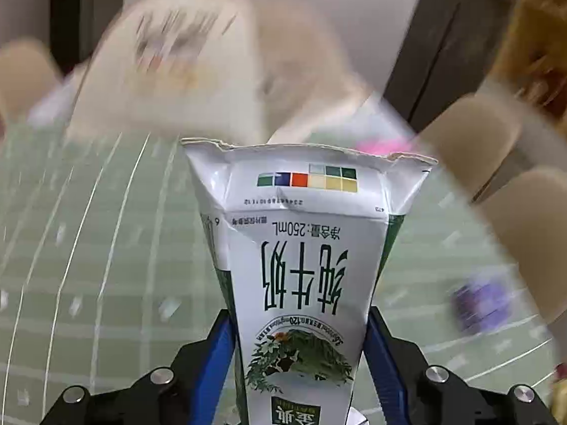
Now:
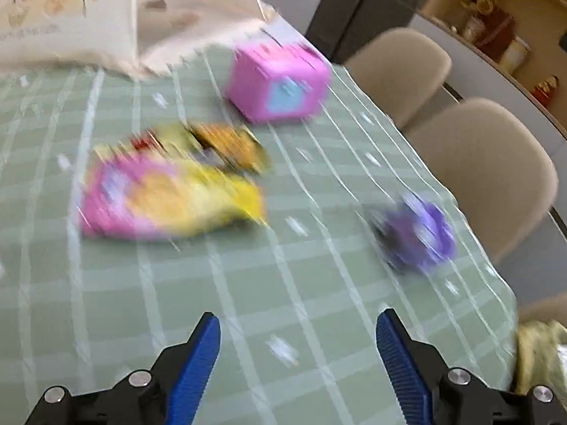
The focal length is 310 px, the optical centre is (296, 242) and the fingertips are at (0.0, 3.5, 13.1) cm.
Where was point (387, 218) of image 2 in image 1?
[459, 291]
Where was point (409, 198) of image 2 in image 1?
[479, 272]
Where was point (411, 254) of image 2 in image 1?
[475, 319]
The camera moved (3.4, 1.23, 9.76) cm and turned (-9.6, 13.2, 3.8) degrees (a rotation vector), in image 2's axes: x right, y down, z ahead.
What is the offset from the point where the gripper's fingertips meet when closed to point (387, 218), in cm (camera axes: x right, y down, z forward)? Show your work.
Same point in image 1: (459, 291)
Lens distortion: too large to triangulate
Depth by eye ≈ 29.8 cm
Right of the camera ≈ 9.0 cm
Down from the camera ≈ -2.4 cm
From the fingertips = (right, down, depth) - fingertips = (9.0, -2.4, 29.8) - (0.0, 3.5, 13.1) = (9.0, -5.9, 16.7) cm
Is that point where the fingertips would close? no
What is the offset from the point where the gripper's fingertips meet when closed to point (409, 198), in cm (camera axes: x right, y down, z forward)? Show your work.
Same point in image 1: (479, 272)
Lens distortion: too large to triangulate
Depth by eye ≈ 26.4 cm
Right of the camera ≈ 10.2 cm
Down from the camera ≈ -4.0 cm
From the fingertips = (right, down, depth) - fingertips = (10.2, -4.0, 26.4) - (0.0, 3.5, 13.1) = (10.2, -7.5, 13.3) cm
Is that point where the fingertips would close? no
